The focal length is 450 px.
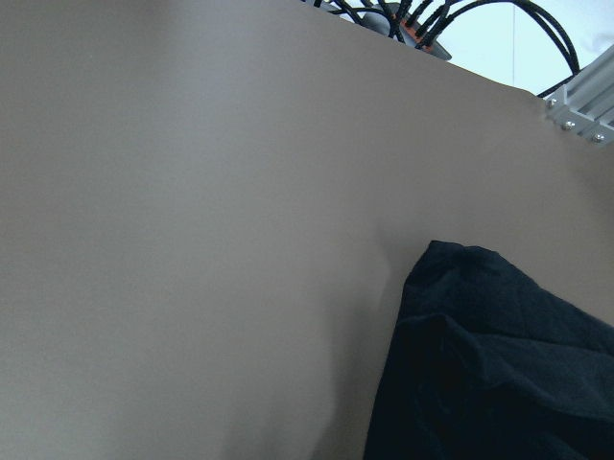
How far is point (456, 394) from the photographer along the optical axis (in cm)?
26.6

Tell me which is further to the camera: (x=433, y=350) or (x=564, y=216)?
(x=564, y=216)

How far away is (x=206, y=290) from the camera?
0.27 metres

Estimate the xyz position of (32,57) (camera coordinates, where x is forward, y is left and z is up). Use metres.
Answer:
(0.306, 0.190, 0.121)

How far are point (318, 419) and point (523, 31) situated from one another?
1.874ft

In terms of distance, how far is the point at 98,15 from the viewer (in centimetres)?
33.7

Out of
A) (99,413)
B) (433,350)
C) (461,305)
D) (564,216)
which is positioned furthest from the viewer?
(564,216)

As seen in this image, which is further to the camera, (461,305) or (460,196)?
(460,196)

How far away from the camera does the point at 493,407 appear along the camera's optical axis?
264mm

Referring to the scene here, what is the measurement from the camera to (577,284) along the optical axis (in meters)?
0.36

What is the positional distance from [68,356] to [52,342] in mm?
11

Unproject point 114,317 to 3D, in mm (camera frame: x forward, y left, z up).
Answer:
(252, 109, -48)

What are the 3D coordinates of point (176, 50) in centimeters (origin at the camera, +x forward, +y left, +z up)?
(34.3, 10.1, 14.0)

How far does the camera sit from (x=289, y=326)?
0.912ft

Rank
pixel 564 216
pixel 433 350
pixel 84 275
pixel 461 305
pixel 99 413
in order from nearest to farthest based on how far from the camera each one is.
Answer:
pixel 99 413
pixel 84 275
pixel 433 350
pixel 461 305
pixel 564 216

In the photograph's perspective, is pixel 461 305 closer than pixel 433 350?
No

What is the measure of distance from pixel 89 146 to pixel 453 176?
0.27m

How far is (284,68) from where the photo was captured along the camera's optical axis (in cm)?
36.6

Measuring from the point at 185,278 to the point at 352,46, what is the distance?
258 millimetres

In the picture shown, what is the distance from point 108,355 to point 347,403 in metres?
0.14

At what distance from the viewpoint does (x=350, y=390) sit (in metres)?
0.27

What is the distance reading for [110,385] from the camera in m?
0.24

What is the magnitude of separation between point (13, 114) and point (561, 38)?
0.48 metres
